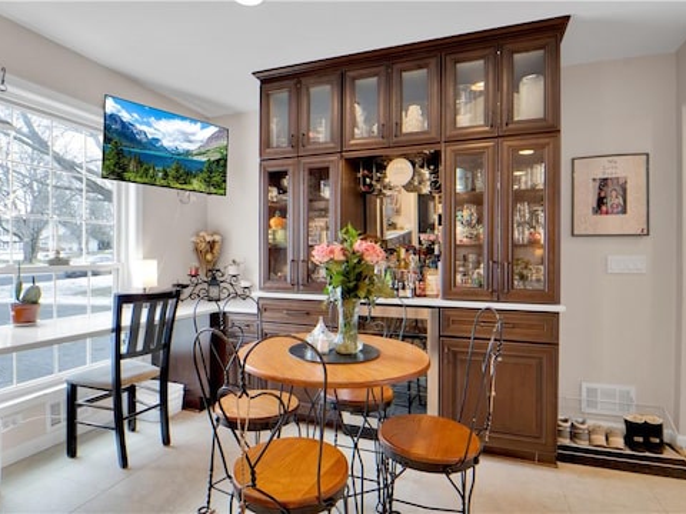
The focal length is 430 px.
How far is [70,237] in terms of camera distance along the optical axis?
2989 mm

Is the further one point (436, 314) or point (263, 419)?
point (436, 314)

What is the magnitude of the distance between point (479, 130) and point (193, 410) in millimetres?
2960

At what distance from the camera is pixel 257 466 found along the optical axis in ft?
5.08

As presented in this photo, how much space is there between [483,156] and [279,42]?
155 cm

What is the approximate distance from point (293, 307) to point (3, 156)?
212 centimetres

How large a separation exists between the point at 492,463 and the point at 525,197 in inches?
65.9

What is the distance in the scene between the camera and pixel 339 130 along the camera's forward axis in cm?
321

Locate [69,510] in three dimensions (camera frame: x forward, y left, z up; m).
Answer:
(2.04, 1.34, -1.24)

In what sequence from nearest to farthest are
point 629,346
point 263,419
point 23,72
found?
point 263,419, point 23,72, point 629,346

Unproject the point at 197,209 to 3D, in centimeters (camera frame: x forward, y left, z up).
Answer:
(416, 143, 47)

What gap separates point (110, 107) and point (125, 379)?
1781 millimetres

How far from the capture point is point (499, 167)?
2.85m

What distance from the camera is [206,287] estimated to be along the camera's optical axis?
13.4 ft

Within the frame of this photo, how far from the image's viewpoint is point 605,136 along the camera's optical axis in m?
3.23

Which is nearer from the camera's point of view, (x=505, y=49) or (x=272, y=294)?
(x=505, y=49)

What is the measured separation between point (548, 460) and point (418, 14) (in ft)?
9.17

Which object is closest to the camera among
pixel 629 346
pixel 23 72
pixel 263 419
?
pixel 263 419

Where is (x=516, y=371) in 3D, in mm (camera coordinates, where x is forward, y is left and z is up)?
(2778, -1071, -715)

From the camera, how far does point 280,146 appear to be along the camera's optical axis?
341 cm

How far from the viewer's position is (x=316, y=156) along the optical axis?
328 centimetres

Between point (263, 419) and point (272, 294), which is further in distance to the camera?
point (272, 294)

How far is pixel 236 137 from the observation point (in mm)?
4219
